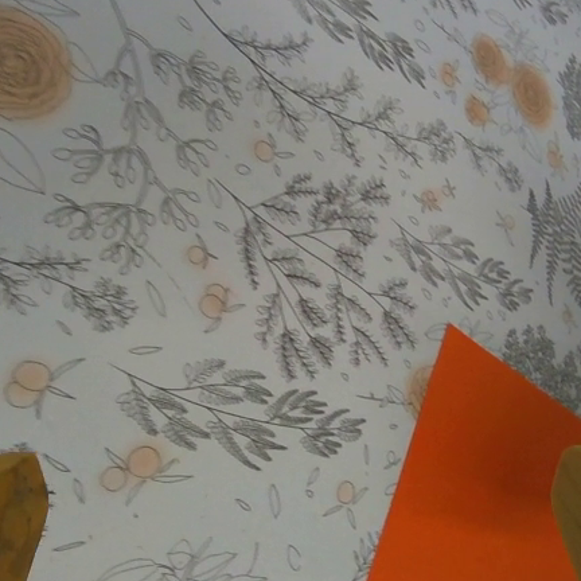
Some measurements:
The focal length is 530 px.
The alignment correction needed for the orange paper located at (471,533) in the end effector's frame is 89 mm right and 156 mm down.
From the look of it, the orange paper located at (471,533) is 262 mm from the camera.
